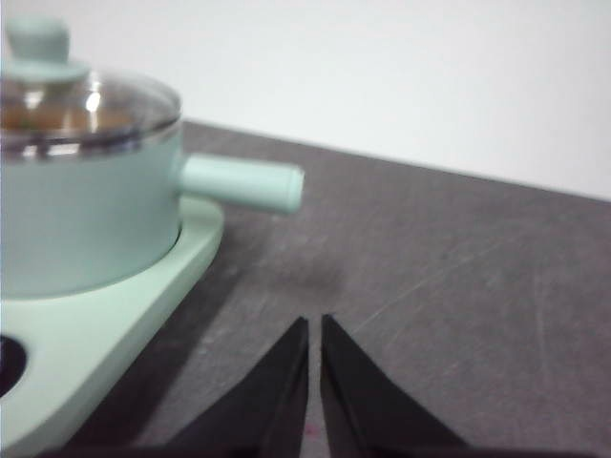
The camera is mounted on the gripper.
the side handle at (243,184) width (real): 3.1 cm.
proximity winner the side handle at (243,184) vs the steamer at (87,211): The steamer.
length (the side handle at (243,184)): 7.8 cm.
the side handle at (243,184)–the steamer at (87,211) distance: 8.9 cm.
